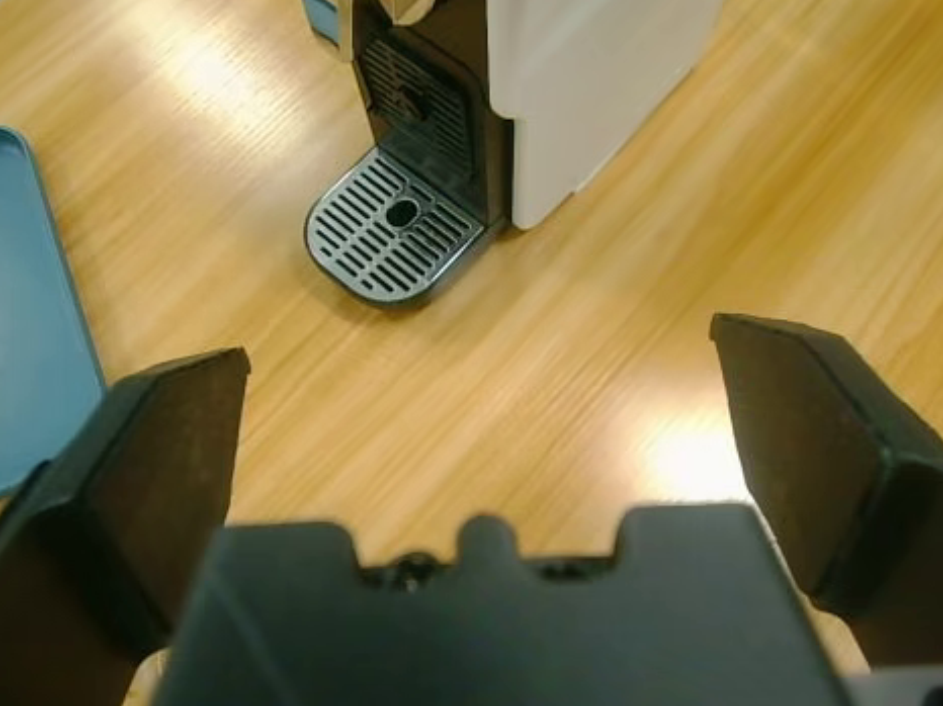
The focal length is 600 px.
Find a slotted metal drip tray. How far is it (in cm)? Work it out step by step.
Position in the image: (385, 233)
Edges: (346, 287), (428, 185)
Size in the image = sqrt((428 - 346)**2 + (287 - 185)**2) = 131 px
Real size ~ 7.5 cm
Depth = focal length * real size / size in the image = 600 * 7.5 / 131 = 34.4 cm
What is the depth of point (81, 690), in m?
0.077
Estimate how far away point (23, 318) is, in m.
0.343
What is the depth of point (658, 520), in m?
0.057
